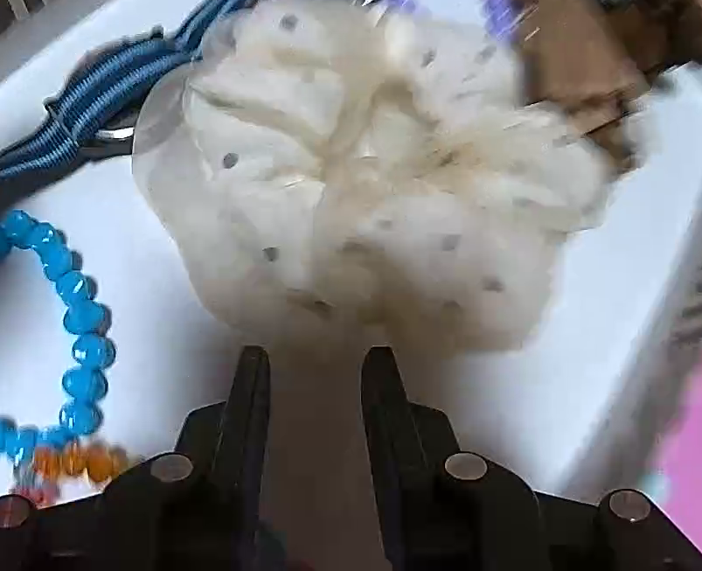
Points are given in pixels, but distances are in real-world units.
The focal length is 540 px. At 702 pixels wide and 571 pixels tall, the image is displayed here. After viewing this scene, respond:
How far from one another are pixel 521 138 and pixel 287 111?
0.212ft

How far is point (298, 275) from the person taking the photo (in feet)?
0.428

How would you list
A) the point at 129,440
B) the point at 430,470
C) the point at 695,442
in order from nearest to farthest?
the point at 430,470 < the point at 129,440 < the point at 695,442

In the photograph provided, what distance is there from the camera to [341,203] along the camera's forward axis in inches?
4.86

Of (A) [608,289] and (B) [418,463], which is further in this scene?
(A) [608,289]

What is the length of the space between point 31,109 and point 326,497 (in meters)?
0.149

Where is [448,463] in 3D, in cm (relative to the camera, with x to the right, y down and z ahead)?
(1.6, 2.9, 8.3)

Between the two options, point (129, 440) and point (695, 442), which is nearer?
point (129, 440)

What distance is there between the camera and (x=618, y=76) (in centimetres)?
13.8

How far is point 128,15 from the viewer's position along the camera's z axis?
0.540 ft

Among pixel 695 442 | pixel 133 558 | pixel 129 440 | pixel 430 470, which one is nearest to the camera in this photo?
pixel 133 558

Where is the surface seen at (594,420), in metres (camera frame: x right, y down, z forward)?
(0.074, 0.042, 0.148)

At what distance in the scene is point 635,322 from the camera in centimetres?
16.0

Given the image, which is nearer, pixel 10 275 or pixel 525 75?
pixel 10 275

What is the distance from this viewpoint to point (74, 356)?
126 mm

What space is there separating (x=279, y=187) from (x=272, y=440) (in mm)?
63

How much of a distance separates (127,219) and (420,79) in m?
0.093

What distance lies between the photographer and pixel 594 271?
0.535 feet

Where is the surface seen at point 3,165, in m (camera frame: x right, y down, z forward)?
(-0.102, -0.033, 0.132)

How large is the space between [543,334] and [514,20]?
11.5cm

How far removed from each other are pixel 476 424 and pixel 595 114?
0.095 m

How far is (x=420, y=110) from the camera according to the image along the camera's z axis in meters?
0.142

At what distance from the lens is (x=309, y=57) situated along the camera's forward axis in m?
0.127
